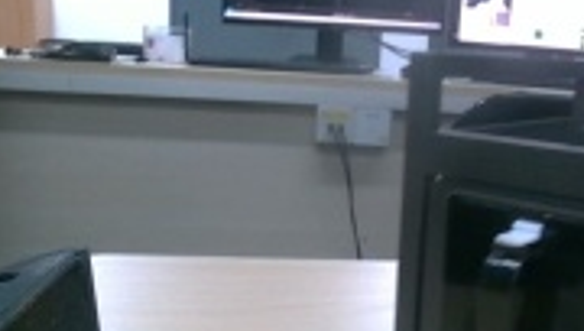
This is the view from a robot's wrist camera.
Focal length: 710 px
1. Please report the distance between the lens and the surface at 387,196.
~1.67 m
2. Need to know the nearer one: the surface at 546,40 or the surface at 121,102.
the surface at 121,102
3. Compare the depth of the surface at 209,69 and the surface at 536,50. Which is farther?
the surface at 536,50
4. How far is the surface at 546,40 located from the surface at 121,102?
~1.13 m
